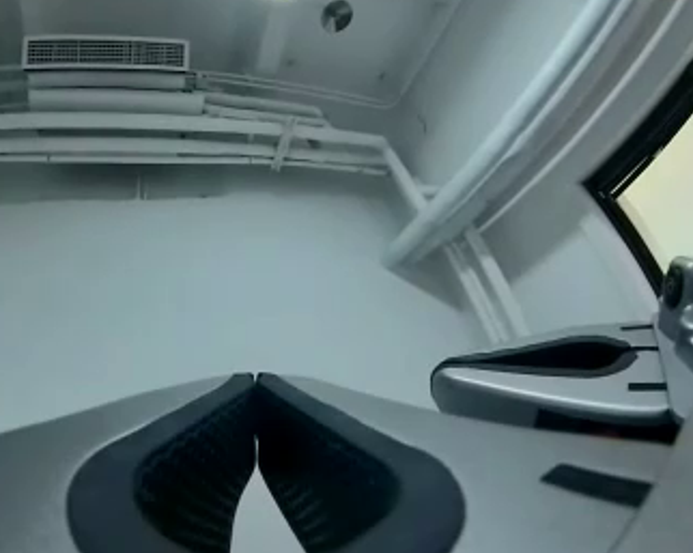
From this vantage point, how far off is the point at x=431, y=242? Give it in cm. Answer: 226.0 centimetres
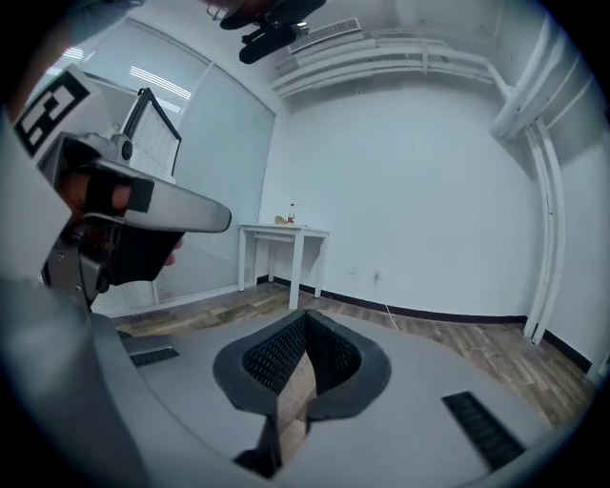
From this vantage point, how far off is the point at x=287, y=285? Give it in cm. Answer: 185.4 centimetres
